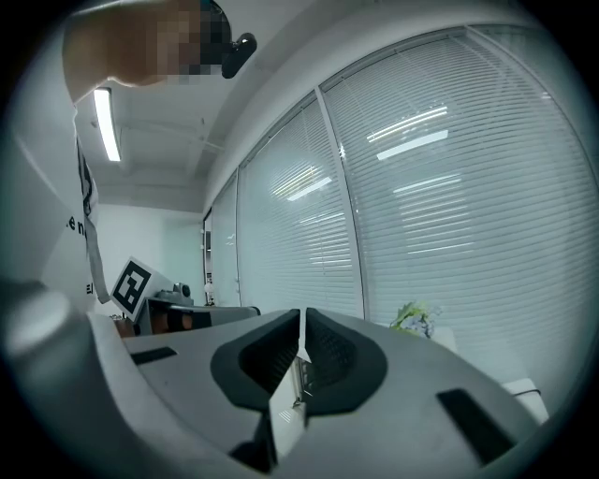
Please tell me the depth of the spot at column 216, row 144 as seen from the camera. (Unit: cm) Maybe 186.0 cm.
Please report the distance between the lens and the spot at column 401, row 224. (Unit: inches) 15.2 in.
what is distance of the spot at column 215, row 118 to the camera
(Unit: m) Depth: 1.433 m.
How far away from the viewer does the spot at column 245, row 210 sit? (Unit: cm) 112.9 cm from the camera.
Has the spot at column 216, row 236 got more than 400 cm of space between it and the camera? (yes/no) No.
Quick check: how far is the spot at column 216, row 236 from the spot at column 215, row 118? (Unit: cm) About 166.4 cm.
